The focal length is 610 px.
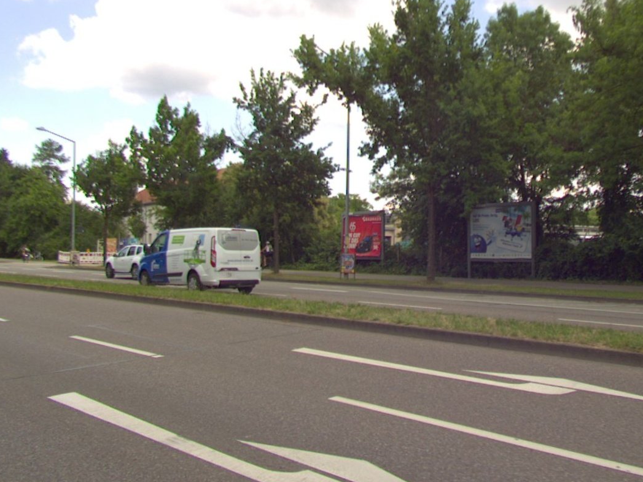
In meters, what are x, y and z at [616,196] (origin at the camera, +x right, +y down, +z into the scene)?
(13.43, -1.98, 26.51)

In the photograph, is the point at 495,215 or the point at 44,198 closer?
the point at 495,215

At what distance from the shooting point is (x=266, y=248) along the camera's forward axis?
17.9m

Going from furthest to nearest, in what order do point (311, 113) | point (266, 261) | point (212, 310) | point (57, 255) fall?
1. point (57, 255)
2. point (311, 113)
3. point (266, 261)
4. point (212, 310)

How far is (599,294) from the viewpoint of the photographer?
59.4 feet

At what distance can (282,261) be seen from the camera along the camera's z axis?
723 inches

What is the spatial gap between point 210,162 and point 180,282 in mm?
18678

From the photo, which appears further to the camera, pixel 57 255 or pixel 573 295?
pixel 57 255

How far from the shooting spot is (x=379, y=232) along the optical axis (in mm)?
36094

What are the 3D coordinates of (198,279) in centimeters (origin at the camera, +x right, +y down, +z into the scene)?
(-351, 108, 1836)

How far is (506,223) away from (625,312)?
1565cm

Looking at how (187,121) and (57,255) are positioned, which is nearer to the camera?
(187,121)

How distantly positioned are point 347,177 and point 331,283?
4.95m

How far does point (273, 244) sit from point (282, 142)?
566 inches

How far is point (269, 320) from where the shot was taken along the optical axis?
36.1 feet

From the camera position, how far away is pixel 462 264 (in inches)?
1234

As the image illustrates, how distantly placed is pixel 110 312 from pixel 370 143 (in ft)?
44.1

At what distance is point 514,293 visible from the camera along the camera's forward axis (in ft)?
64.8

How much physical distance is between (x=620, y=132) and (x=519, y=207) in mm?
8451

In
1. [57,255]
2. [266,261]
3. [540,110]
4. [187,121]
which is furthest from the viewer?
[57,255]

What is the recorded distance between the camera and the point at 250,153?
101 ft

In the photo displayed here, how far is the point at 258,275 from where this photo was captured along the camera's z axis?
17.7 m

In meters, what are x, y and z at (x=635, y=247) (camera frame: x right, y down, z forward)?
(12.51, 0.27, 23.11)
